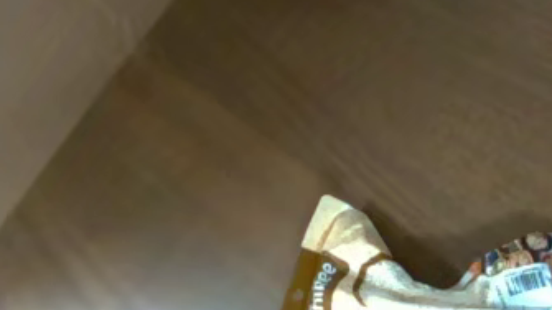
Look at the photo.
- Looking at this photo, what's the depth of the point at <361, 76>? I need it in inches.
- approx. 18.4 inches
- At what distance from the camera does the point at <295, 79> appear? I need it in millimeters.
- approx. 497 millimeters
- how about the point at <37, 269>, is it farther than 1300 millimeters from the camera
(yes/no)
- no
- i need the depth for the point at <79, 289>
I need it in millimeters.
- approx. 522 millimeters
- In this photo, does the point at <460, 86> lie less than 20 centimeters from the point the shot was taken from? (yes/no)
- no
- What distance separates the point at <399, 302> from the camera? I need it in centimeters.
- approx. 34.2 centimeters
